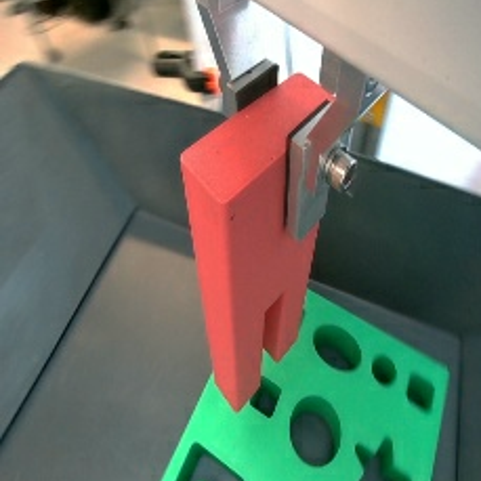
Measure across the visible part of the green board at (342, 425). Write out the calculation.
True span ~ 24.0 cm
Endpoints: (201, 401), (435, 442)
Apparent span = sqrt((435 - 201)**2 + (442 - 401)**2) = 238 px
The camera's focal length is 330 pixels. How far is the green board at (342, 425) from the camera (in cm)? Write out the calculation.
Distance from the camera = focal length * true span / apparent span = 330 * 24.0 / 238 = 33.3 cm
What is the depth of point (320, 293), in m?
0.459
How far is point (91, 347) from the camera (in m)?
0.430
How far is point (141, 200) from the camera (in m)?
0.512
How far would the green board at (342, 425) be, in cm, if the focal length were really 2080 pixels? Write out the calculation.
Distance from the camera = focal length * true span / apparent span = 2080 * 24.0 / 238 = 209.7 cm
